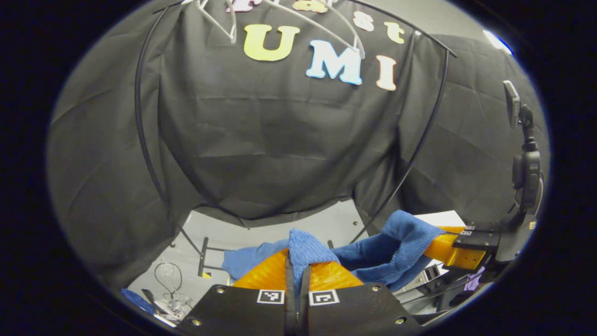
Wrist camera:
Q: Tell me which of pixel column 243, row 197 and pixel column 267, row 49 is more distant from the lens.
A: Pixel column 243, row 197.
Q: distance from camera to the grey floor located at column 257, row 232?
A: 4.1 feet.
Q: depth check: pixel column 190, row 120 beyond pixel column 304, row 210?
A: Nope.
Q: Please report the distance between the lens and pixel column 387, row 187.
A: 4.7 feet.
